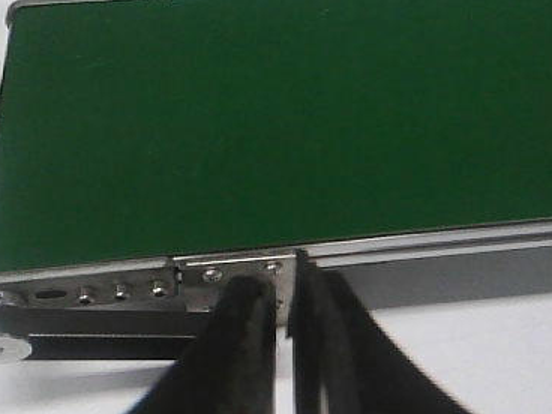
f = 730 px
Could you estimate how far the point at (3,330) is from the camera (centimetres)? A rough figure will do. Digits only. 28
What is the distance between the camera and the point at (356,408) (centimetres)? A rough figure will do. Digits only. 7
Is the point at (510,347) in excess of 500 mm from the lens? no
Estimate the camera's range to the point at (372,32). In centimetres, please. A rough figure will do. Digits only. 36
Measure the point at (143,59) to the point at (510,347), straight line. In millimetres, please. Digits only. 219
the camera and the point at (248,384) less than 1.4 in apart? no
